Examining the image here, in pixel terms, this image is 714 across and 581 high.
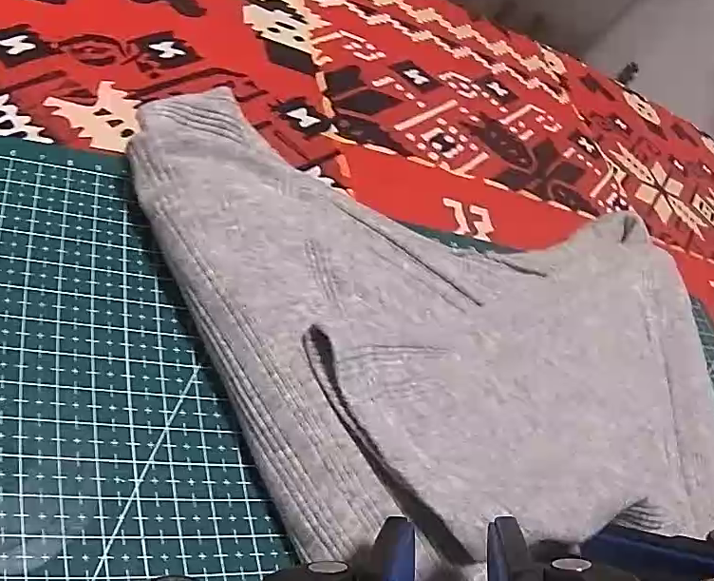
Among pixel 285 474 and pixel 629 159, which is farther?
pixel 629 159

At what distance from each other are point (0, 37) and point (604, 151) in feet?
1.294

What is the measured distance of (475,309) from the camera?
0.260 metres

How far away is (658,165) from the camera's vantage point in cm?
52.9

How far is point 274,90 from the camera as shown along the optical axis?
31.6cm

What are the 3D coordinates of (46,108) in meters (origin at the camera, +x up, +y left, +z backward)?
(0.068, 0.114, -0.236)

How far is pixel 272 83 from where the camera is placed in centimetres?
31.9

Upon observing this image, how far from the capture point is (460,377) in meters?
0.234

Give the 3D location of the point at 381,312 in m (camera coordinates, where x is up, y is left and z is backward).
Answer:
(-0.007, -0.008, -0.233)

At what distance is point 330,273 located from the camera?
9.04 inches

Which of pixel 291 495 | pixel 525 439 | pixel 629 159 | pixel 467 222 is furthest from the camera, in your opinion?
pixel 629 159

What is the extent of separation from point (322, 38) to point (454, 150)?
0.317 feet

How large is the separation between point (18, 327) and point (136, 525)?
6.3 cm

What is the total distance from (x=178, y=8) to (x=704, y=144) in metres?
0.547

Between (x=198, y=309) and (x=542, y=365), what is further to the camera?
(x=542, y=365)

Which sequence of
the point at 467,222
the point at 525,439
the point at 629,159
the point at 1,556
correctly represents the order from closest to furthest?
the point at 1,556 → the point at 525,439 → the point at 467,222 → the point at 629,159

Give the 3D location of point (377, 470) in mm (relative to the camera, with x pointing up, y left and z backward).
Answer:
(-49, -5, -192)

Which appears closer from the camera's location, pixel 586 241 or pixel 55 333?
pixel 55 333

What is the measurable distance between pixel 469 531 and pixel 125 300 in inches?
4.70

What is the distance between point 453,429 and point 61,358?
11.9 cm

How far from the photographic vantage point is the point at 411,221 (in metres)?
0.307

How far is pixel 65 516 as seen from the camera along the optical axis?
15.5 centimetres

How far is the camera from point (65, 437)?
0.168 metres
